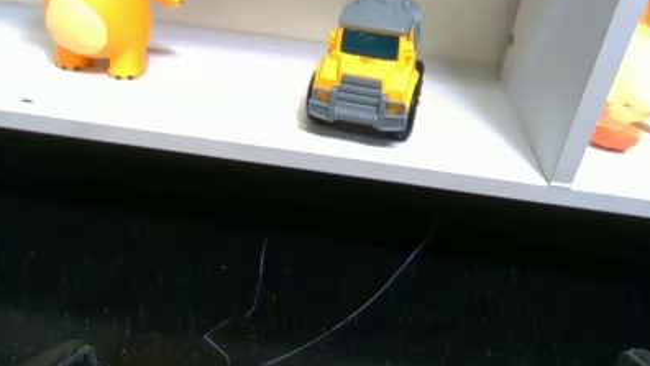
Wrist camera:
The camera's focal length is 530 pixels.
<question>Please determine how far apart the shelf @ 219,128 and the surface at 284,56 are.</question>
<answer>Approx. 0.142 metres.</answer>
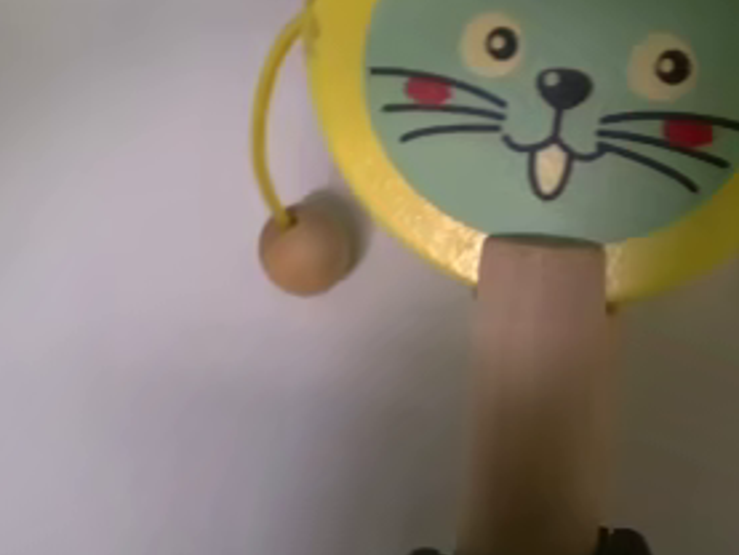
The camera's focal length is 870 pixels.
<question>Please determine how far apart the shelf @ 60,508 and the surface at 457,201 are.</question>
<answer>Approx. 0.095 metres.</answer>
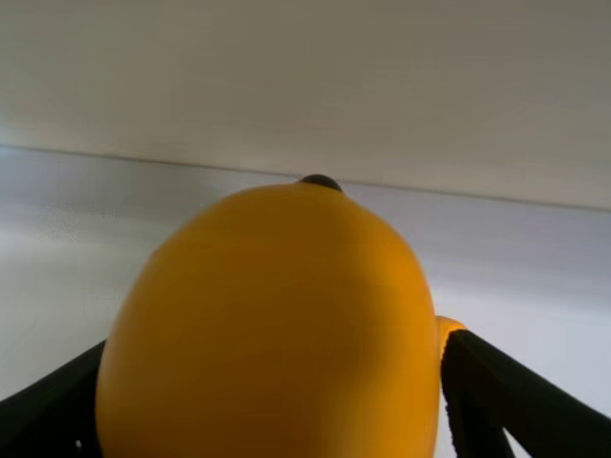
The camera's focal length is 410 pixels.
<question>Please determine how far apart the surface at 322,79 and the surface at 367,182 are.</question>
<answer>Approx. 0.071 metres.</answer>
